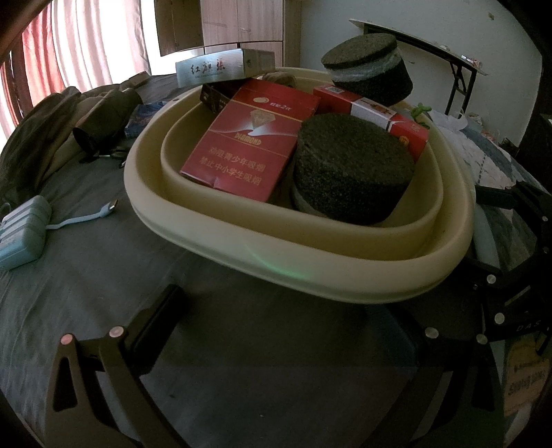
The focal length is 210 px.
estimated depth of the red Diamond carton near (248, 138): 10.7 centimetres
distance camera to the dark foam cylinder near (352, 169): 8.1 centimetres
estimated 3D distance, the grey sheet near (104, 276) to pixel (216, 91): 15.1 centimetres
the silver carton near (214, 67) distance from lens: 10.5 centimetres
camera depth of the grey sheet near (104, 276): 10.6 centimetres
pixel (176, 397) camera range: 6.9 centimetres
